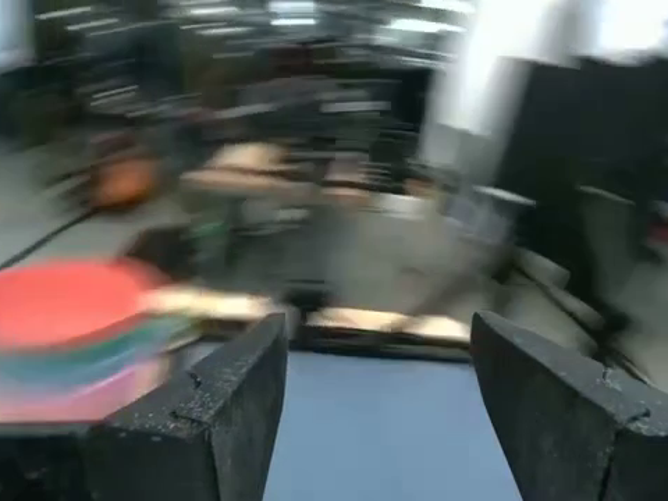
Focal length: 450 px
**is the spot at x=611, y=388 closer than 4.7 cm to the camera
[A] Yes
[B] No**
B

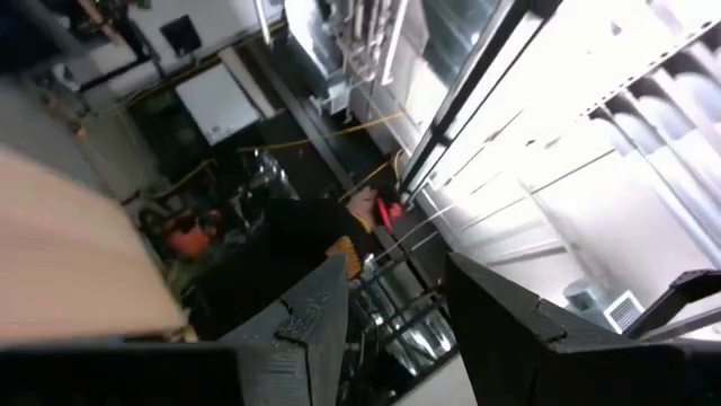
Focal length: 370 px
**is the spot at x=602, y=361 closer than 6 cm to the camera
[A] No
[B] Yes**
B

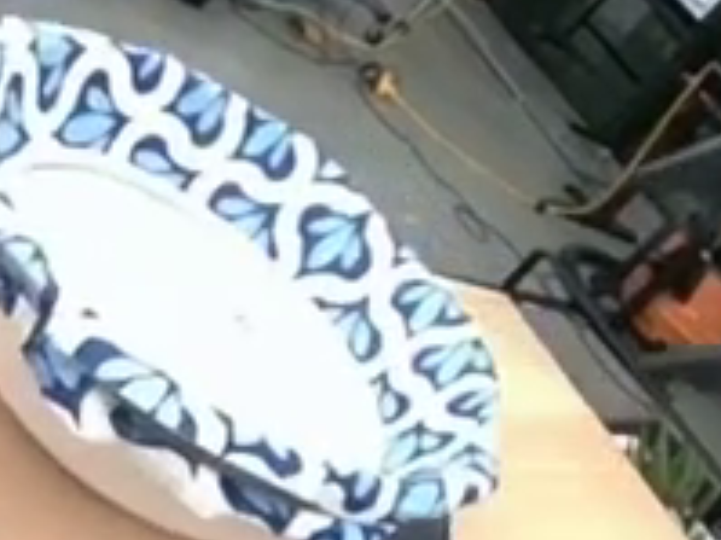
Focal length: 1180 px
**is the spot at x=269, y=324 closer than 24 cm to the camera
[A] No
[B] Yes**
A

